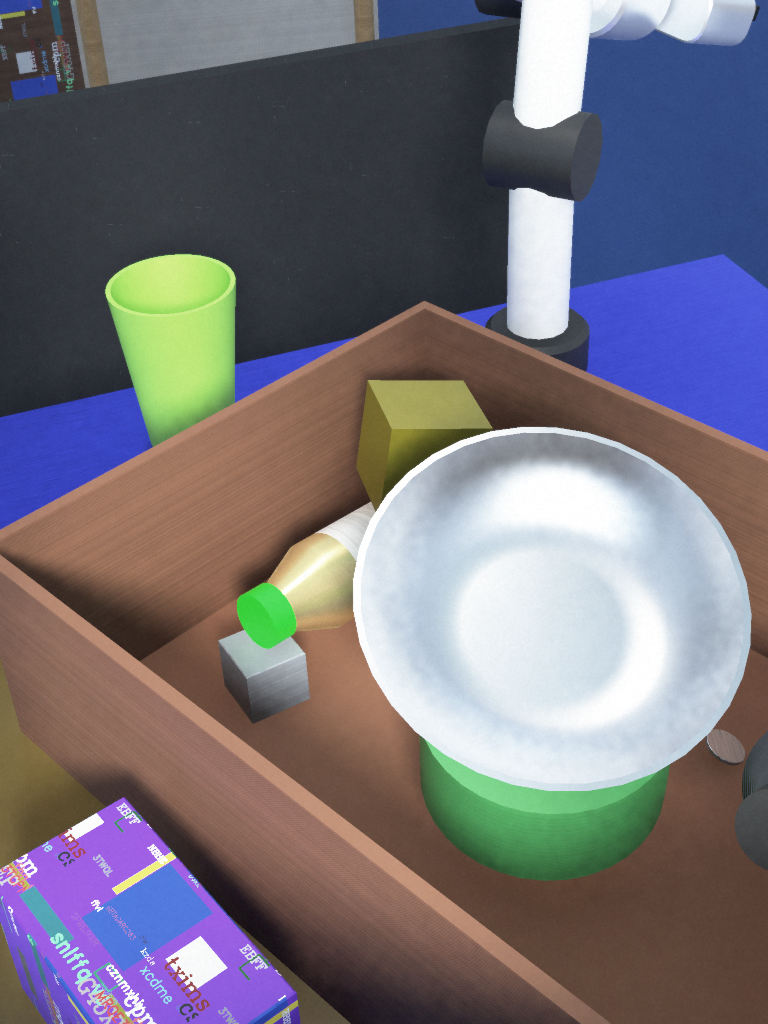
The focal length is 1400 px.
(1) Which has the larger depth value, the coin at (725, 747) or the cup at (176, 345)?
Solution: The cup.
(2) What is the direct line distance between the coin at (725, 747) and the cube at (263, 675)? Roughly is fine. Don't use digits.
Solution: Twenty-three centimetres.
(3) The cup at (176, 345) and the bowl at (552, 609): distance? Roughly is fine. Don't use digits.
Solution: Thirty-three centimetres.
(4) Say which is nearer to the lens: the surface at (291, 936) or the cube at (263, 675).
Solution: The surface at (291, 936).
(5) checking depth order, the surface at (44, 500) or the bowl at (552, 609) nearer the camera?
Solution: The bowl at (552, 609).
